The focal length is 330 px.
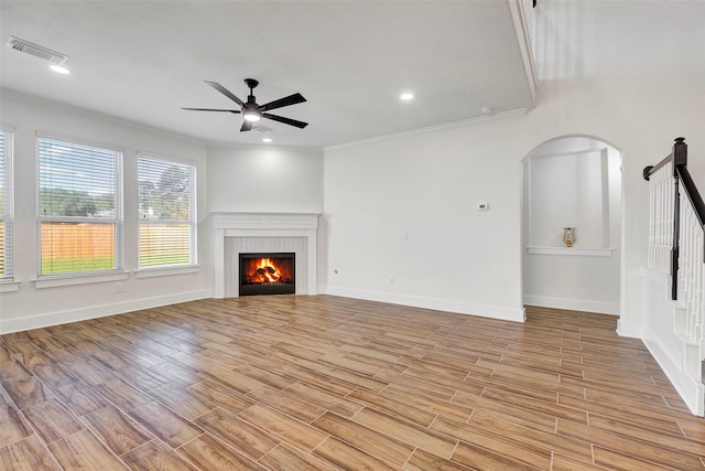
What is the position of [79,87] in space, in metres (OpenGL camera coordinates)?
(-3.01, 1.63, -3.61)

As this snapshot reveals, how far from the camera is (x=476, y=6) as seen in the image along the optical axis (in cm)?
227

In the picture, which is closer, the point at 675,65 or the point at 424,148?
the point at 675,65

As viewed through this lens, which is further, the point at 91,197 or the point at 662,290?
the point at 91,197

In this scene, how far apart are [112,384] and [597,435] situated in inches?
132

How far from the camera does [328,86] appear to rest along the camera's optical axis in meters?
3.53

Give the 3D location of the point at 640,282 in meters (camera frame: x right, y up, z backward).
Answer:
(3.18, -0.52, -3.61)

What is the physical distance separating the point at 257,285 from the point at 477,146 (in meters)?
4.40

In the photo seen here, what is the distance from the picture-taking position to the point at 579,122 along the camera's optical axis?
3875mm

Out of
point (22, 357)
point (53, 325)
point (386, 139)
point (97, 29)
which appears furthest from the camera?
point (386, 139)

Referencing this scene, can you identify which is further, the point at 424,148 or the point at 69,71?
the point at 424,148

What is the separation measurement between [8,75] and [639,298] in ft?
23.3

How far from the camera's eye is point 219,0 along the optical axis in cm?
222

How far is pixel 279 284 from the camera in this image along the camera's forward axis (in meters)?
6.18

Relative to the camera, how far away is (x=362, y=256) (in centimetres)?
574

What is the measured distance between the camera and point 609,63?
3732 mm

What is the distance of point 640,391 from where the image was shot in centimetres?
243

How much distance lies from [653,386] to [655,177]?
2069 mm

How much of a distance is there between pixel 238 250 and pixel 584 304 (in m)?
5.67

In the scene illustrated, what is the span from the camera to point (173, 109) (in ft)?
13.8

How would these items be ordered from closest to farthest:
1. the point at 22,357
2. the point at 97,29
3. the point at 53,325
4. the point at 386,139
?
1. the point at 97,29
2. the point at 22,357
3. the point at 53,325
4. the point at 386,139

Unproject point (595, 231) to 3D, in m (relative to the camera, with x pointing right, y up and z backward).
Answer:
(3.67, 0.07, -4.94)

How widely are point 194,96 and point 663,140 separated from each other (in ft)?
17.0
